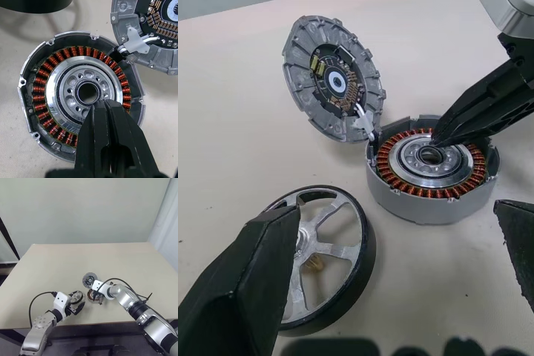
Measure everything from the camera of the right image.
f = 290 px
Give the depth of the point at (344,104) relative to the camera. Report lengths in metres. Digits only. 0.208
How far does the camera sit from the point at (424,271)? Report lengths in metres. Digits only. 0.167
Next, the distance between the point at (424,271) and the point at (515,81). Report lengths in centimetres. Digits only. 11.8
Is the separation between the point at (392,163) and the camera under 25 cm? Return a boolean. True
